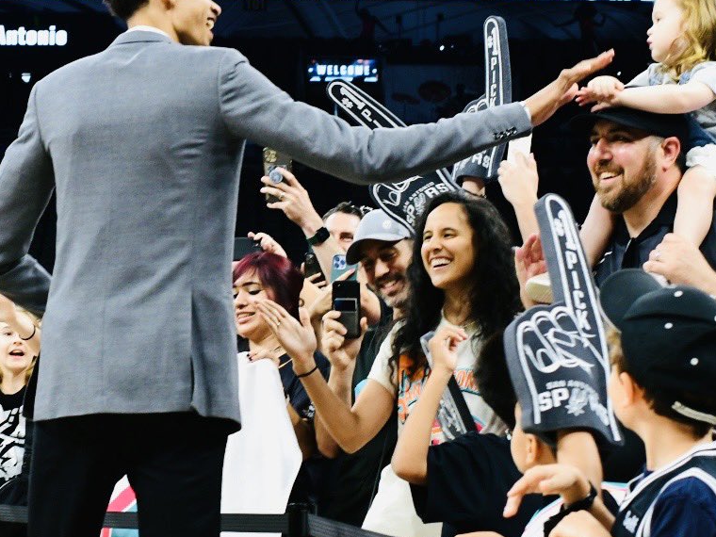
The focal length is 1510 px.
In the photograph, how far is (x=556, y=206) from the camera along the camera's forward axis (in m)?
2.53

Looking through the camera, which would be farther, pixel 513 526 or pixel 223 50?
pixel 513 526

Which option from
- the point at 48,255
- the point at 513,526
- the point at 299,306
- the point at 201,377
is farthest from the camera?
the point at 48,255

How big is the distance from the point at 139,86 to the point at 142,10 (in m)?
0.24

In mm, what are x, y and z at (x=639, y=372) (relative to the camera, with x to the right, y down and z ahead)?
(423, 158, 2338)

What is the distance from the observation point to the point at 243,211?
781 inches

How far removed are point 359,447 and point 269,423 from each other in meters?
0.24

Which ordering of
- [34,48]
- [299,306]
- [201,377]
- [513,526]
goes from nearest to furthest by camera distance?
[201,377], [513,526], [299,306], [34,48]

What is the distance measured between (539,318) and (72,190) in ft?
2.61

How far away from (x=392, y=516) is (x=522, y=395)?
1.25 meters

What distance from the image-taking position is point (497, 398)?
11.3 ft

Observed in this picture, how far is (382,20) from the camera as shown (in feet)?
72.3

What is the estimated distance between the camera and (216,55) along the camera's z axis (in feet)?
8.18

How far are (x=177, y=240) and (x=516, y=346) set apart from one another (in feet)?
1.88

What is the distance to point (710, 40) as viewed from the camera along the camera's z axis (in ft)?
10.9

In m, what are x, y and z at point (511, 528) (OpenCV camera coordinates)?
(0.33, 0.57, 3.37)

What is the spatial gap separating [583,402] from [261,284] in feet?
5.73

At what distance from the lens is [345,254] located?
4.70 meters

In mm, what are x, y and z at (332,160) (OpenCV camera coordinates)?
(-42, -175, 2451)

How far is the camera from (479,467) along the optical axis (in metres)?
3.36

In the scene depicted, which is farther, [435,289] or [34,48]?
[34,48]

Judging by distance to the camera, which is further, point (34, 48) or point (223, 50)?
point (34, 48)

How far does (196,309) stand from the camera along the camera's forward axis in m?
2.47
